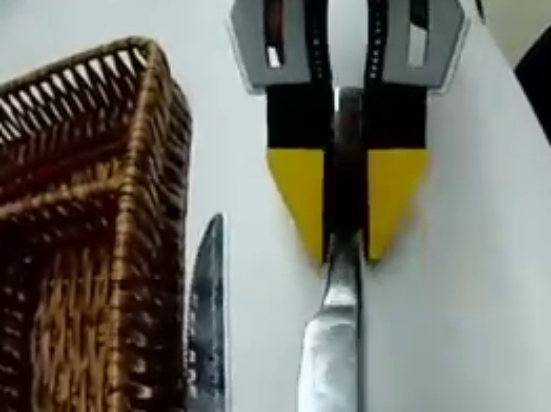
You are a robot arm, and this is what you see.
Input: From the camera, how far is the point at <49, 377>?
Output: 18.2cm
Input: Depth estimate for the wicker basket @ <137, 234>, please.
Output: 16.4cm
Input: How much extra depth does the point at <219, 339> have over the silver table knife @ <329, 381>?
Output: 5.2cm
Input: Need depth of the point at <160, 284> from the camera.
Output: 17.8cm
Input: How far away from the viewer does the white table @ <516, 339> sit?
Output: 15.8cm
Input: Taking depth into account, what's the distance between the point at <34, 320> and the silver table knife @ <329, 381>?
Output: 15.5cm
